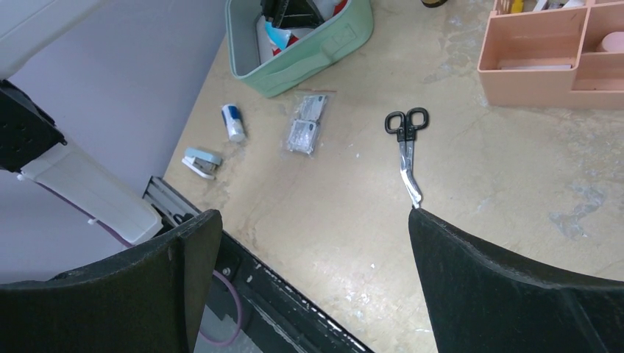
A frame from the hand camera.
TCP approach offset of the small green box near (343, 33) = 40.1 cm
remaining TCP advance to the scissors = 25.7 cm
